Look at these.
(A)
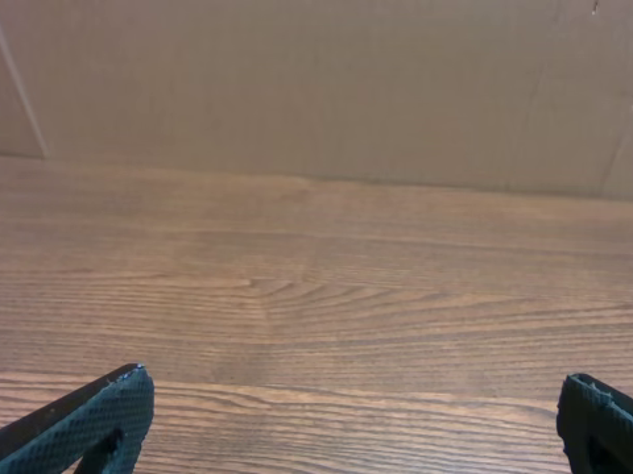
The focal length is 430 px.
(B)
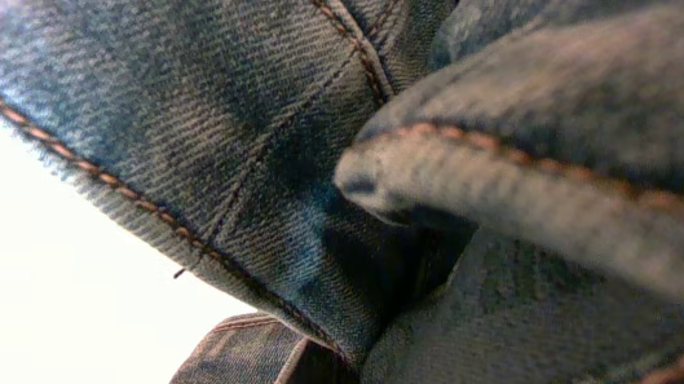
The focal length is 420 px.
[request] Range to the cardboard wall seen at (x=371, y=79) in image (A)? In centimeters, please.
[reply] About 54.5 centimetres from the camera.
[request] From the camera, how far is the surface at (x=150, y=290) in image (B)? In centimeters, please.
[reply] It's about 32.4 centimetres away.
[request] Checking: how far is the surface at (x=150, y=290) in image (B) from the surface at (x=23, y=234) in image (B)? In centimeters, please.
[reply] It's about 10.1 centimetres.
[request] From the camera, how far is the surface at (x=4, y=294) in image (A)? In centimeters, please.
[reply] Close to 38.6 centimetres.
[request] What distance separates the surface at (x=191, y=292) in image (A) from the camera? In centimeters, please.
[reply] It's roughly 39.3 centimetres from the lens.
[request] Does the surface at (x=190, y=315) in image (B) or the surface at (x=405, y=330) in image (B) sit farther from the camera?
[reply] It would be the surface at (x=190, y=315) in image (B).
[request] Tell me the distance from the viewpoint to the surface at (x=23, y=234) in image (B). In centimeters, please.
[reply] Approximately 32.2 centimetres.
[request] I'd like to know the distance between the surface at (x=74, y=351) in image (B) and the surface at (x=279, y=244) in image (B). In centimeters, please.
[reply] 36.8 centimetres
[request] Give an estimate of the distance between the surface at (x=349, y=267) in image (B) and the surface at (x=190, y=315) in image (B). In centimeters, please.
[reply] I get 27.7 centimetres.
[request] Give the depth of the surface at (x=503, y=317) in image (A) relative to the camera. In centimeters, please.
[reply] I'd estimate 36.7 centimetres.
